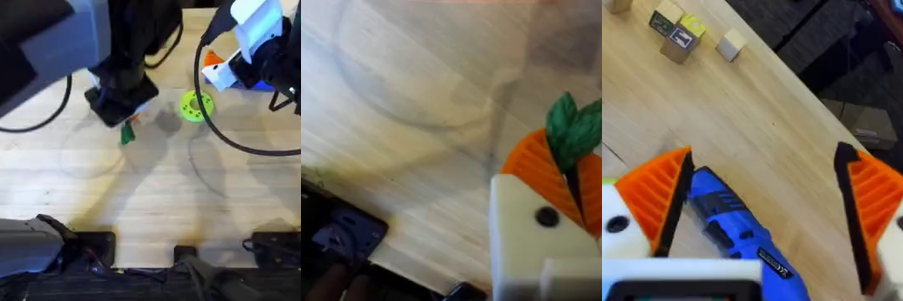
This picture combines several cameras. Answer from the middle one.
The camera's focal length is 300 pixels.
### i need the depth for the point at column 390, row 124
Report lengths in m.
Approx. 0.317 metres.

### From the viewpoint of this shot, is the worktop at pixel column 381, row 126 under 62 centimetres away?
Yes.

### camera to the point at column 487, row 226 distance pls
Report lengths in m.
Approx. 0.359 metres.

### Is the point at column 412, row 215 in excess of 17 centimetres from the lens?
Yes.

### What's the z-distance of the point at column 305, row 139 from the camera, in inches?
Approx. 13.1 inches.

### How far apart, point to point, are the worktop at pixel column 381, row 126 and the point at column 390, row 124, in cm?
Approx. 1.0 centimetres.

